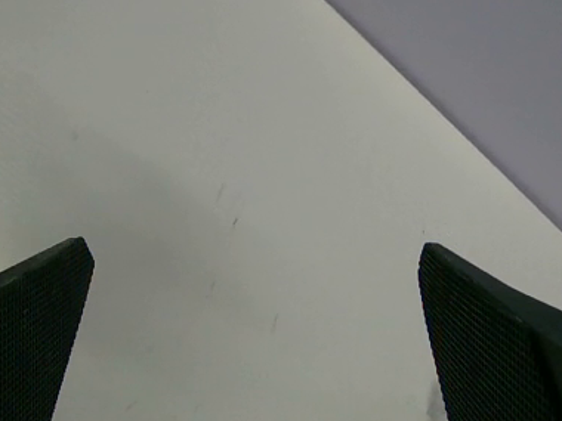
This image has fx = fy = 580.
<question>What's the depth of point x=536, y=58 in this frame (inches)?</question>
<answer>21.9 in</answer>
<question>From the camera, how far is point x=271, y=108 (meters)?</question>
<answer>0.518 m</answer>
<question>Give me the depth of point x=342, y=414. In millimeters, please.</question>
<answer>500 mm</answer>
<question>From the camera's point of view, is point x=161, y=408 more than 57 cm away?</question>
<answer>Nope</answer>
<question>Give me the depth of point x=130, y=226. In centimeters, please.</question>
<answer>42.3 cm</answer>
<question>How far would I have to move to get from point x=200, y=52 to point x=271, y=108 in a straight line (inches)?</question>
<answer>3.2 in</answer>
